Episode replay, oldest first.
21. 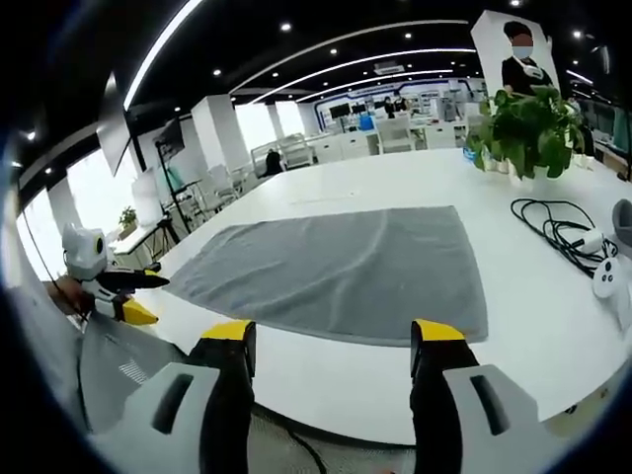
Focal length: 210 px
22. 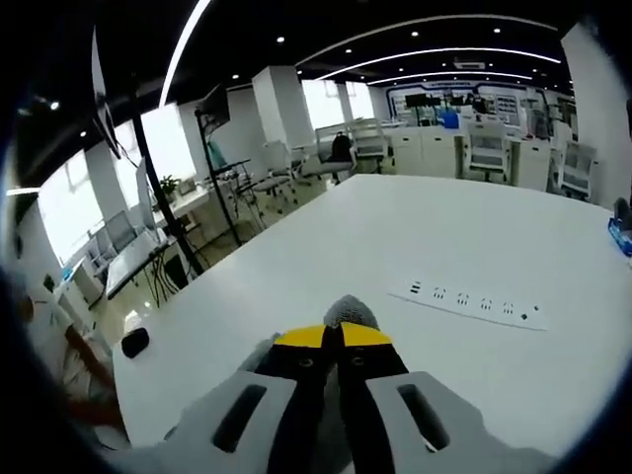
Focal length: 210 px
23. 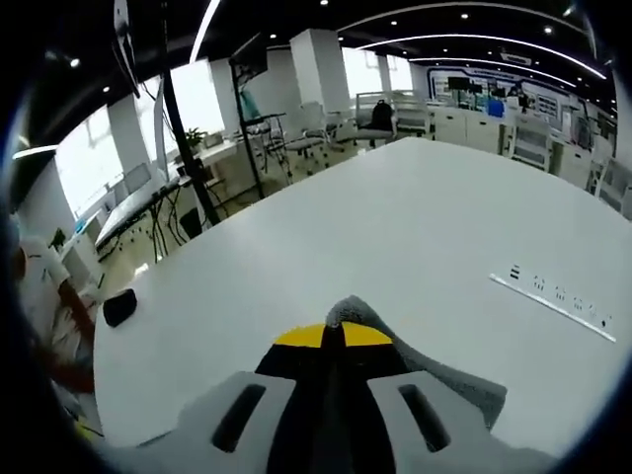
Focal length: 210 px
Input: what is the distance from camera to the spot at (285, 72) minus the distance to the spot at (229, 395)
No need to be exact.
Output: 12 feet
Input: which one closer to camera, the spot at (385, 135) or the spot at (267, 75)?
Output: the spot at (385, 135)
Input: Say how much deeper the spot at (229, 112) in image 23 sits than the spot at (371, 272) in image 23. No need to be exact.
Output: 10 feet
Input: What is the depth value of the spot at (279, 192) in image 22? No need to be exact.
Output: 11 feet
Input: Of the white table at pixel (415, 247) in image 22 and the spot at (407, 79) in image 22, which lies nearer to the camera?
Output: the white table at pixel (415, 247) in image 22
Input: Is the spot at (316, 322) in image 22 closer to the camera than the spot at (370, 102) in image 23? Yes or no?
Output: yes
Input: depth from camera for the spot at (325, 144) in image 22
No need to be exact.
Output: 9 feet
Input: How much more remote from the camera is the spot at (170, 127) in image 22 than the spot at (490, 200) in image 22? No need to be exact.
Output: 8 feet
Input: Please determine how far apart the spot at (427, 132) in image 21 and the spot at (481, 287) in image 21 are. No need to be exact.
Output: 9 feet
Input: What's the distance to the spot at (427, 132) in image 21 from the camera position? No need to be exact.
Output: 7 feet
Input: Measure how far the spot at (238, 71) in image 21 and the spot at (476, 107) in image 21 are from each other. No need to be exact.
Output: 15 feet
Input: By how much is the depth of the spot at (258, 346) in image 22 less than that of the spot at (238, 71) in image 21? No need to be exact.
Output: 9 feet
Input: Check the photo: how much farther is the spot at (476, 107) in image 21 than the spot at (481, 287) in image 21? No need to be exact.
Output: 6 feet
